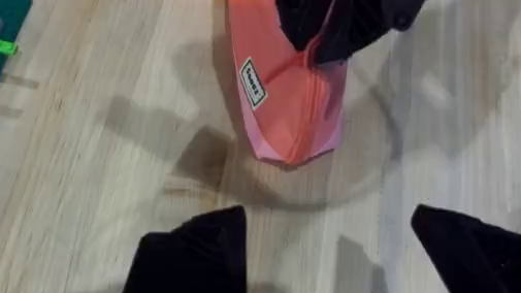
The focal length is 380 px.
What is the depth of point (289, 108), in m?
0.266
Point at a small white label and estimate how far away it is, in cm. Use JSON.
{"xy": [255, 91], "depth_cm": 29.5}
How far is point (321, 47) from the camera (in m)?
0.225
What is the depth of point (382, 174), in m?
0.334
